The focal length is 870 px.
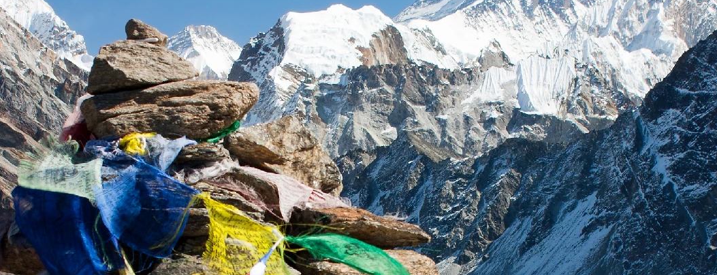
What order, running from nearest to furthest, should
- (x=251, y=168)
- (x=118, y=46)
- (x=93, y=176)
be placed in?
(x=93, y=176) < (x=251, y=168) < (x=118, y=46)

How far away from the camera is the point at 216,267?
747 centimetres

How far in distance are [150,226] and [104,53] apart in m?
3.66

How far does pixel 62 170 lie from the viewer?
712cm

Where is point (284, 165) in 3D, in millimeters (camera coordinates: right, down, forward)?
(-860, 330, 10320)

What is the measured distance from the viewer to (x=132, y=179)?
7.43 metres

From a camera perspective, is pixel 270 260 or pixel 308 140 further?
pixel 308 140

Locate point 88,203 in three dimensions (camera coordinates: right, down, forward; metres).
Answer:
(-2.17, 0.53, 7.16)

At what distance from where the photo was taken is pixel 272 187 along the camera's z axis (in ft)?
28.6

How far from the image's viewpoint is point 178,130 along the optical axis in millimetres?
9431

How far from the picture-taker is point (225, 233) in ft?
25.2

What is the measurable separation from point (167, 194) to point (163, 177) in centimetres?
16

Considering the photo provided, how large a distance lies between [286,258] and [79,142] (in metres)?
2.89

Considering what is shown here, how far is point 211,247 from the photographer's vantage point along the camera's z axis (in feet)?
24.9

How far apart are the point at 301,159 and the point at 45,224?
3.95 meters

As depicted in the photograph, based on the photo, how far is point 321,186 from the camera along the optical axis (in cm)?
1095

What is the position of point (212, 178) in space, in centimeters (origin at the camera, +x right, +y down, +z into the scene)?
(-142, 40, 858)

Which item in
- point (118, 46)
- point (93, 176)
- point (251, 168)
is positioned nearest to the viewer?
point (93, 176)

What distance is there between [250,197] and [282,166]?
1894 mm

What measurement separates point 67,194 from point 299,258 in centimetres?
228

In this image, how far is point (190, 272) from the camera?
735cm

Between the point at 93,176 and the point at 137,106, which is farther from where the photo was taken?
the point at 137,106

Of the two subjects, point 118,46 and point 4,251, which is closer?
point 4,251
